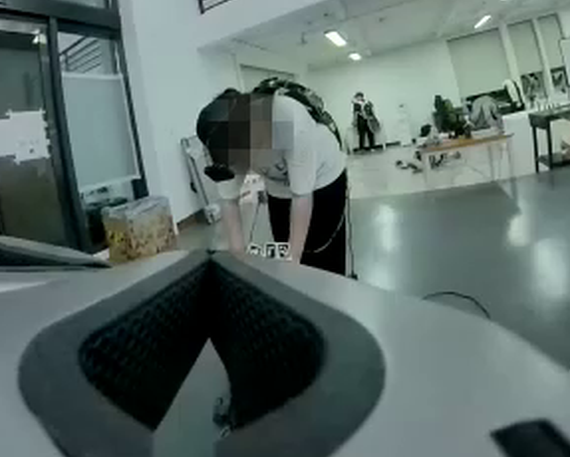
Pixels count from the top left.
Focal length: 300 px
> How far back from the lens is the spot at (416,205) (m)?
3.20 m
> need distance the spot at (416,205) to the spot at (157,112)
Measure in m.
3.04 m
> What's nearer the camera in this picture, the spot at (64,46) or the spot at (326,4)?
The spot at (64,46)
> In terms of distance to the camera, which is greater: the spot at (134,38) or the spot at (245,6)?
The spot at (245,6)
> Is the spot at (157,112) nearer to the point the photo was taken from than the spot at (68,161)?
No
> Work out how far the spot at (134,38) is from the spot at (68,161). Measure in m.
1.66 m
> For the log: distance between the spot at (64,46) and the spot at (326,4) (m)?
3.22 m
